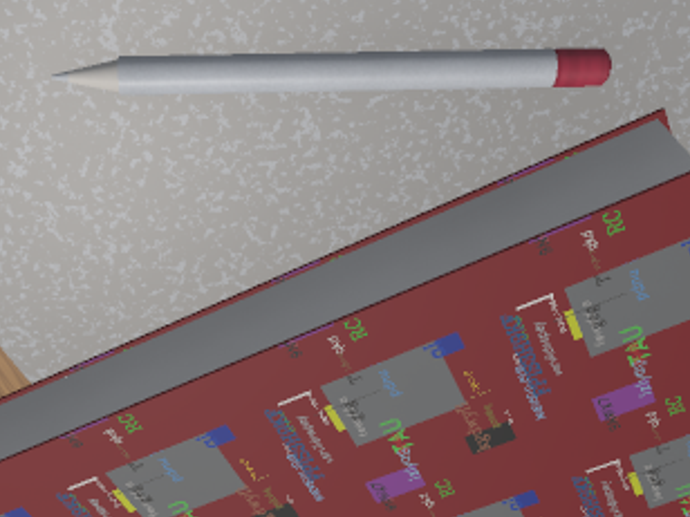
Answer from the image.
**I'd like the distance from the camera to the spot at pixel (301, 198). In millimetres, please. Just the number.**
232

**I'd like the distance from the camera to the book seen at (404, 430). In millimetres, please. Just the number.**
242

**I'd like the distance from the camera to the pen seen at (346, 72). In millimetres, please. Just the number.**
208

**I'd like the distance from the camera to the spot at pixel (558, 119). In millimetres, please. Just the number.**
231

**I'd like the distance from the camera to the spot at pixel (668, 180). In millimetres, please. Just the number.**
213

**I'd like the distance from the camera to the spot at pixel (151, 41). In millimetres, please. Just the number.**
206

